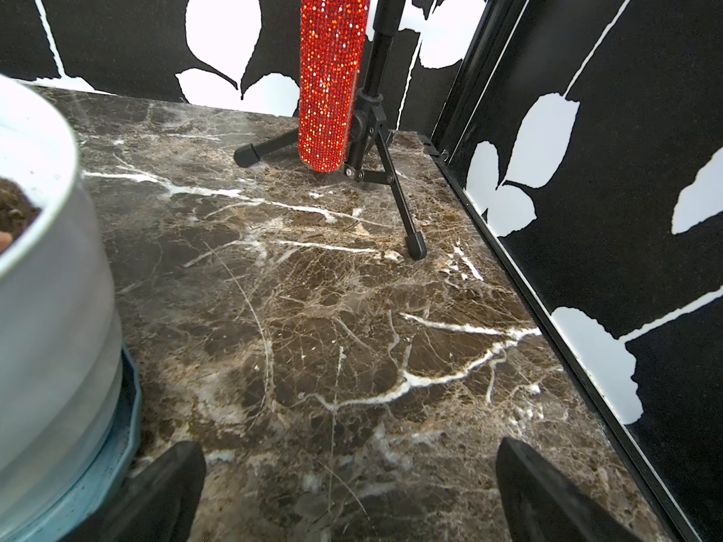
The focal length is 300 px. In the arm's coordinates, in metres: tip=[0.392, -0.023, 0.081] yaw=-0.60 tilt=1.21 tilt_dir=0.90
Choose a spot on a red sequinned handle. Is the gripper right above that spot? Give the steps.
Red sequinned handle: at (333, 19)
Where the gripper would land: (321, 495)
Offset right in the image ~ -0.021 m (measured parallel to the ground, though from here the point appears right of the landing spot)
Offset up in the image ~ 0.179 m
Image right, in the arm's axes = (cos(yaw), sin(yaw)) = (cos(-0.60), sin(-0.60)) = (0.825, -0.565)
Image up, in the arm's axes = (-sin(yaw), cos(yaw)) = (0.565, 0.825)
Move = offset right * image right + offset up * image up = -0.021 * (0.825, -0.565) + 0.179 * (0.565, 0.825) = (0.084, 0.160) m
Target = tip + move = (0.392, -0.023) + (0.084, 0.160) = (0.476, 0.137) m
Distance to move = sqrt(0.084**2 + 0.160**2) = 0.181 m
Lined up (within 0.02 m)? 0.181 >= 0.02, so no
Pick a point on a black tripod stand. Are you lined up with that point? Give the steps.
Black tripod stand: at (369, 132)
Where the gripper would land: (321, 495)
Offset right in the image ~ 0.019 m
Offset up in the image ~ 0.234 m
Image right, in the arm's axes = (cos(yaw), sin(yaw)) = (cos(-0.60), sin(-0.60)) = (0.825, -0.565)
Image up, in the arm's axes = (-sin(yaw), cos(yaw)) = (0.565, 0.825)
Move = offset right * image right + offset up * image up = 0.019 * (0.825, -0.565) + 0.234 * (0.565, 0.825) = (0.148, 0.182) m
Target = tip + move = (0.392, -0.023) + (0.148, 0.182) = (0.540, 0.159) m
Distance to move = sqrt(0.148**2 + 0.182**2) = 0.235 m
Lined up (within 0.02 m)? 0.235 >= 0.02, so no
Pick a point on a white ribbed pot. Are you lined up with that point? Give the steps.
White ribbed pot: at (20, 341)
Where the gripper would land: (321, 495)
Offset right in the image ~ -0.077 m
Offset up in the image ~ 0.007 m
Image right, in the arm's axes = (cos(yaw), sin(yaw)) = (cos(-0.60), sin(-0.60)) = (0.825, -0.565)
Image up, in the arm's axes = (-sin(yaw), cos(yaw)) = (0.565, 0.825)
Move = offset right * image right + offset up * image up = -0.077 * (0.825, -0.565) + 0.007 * (0.565, 0.825) = (-0.060, 0.049) m
Target = tip + move = (0.392, -0.023) + (-0.060, 0.049) = (0.332, 0.026) m
Distance to move = sqrt((-0.060)**2 + 0.049**2) = 0.077 m
Lined up (within 0.02 m)? 0.077 >= 0.02, so no
